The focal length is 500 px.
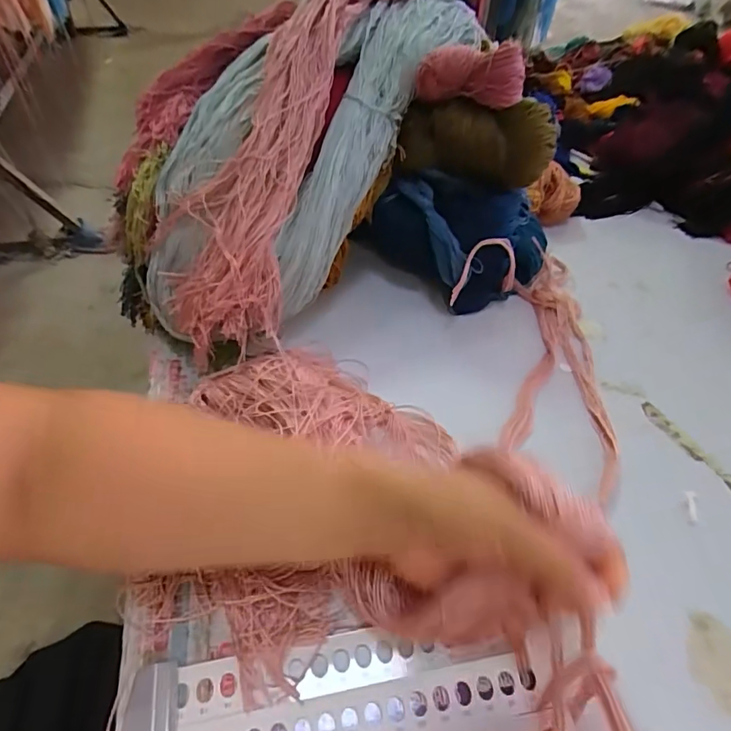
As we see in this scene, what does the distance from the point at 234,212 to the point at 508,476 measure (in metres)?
0.299

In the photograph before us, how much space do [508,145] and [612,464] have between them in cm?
29.1

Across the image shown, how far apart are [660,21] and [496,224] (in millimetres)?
730

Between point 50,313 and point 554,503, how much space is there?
1540mm

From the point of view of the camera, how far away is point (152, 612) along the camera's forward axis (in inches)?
12.70

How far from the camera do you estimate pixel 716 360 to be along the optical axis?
0.540 m

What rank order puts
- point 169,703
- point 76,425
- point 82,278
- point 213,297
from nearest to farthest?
point 76,425 → point 169,703 → point 213,297 → point 82,278

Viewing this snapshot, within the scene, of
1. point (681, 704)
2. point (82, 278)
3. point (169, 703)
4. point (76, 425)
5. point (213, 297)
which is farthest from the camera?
point (82, 278)

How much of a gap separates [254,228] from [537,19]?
4.607 feet

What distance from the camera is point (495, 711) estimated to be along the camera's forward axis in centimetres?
29.2

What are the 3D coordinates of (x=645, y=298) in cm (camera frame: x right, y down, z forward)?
(31.0, -7.4, 55.7)

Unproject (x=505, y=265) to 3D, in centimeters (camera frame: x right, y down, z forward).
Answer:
(13.7, -9.8, 49.1)

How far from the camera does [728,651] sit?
0.319 metres

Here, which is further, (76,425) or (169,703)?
(169,703)

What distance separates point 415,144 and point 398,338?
180 mm

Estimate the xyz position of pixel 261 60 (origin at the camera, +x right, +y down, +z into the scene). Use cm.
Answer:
(-8.8, -25.7, 42.4)

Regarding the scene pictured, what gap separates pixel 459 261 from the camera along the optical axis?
18.34 inches

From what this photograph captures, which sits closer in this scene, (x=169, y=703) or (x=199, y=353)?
(x=169, y=703)

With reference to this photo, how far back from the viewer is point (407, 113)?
0.461 meters

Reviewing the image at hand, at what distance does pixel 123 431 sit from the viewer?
269mm

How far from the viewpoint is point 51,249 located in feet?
4.660

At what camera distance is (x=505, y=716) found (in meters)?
0.289

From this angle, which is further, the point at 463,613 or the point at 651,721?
the point at 651,721
